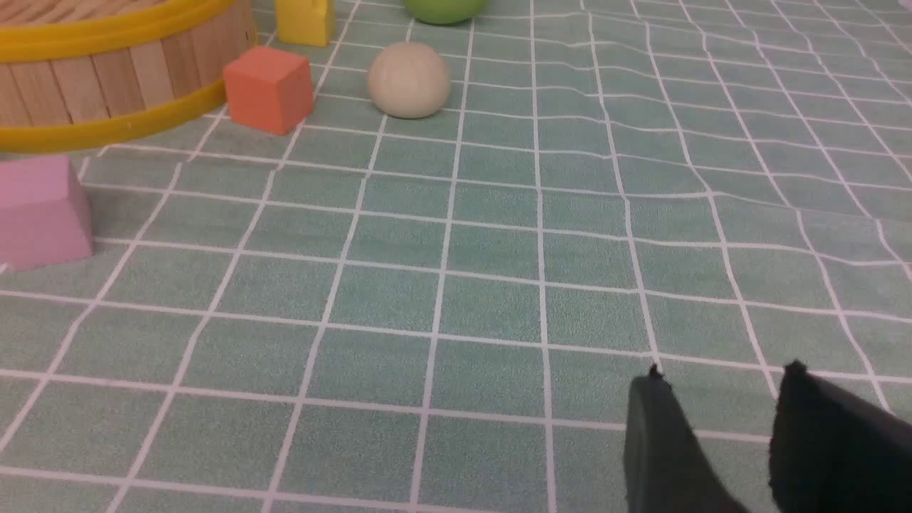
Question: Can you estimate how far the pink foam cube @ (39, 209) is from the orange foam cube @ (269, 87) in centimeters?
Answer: 14.2

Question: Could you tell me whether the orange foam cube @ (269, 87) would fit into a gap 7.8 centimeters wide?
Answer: yes

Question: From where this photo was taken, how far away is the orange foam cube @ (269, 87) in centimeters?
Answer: 37.5

